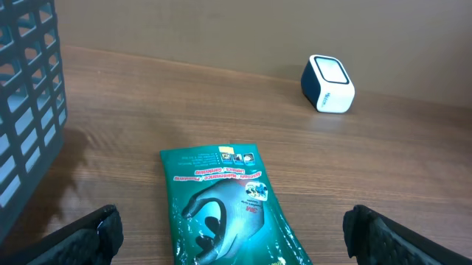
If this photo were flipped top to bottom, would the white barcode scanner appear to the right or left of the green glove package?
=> right
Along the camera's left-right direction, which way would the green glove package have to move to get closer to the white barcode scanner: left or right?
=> right
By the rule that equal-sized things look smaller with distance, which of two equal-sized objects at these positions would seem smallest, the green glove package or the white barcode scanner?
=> the white barcode scanner
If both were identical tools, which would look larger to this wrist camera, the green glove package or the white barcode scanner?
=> the green glove package
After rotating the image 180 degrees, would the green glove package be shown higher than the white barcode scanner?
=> yes
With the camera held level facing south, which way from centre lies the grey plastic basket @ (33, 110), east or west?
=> east
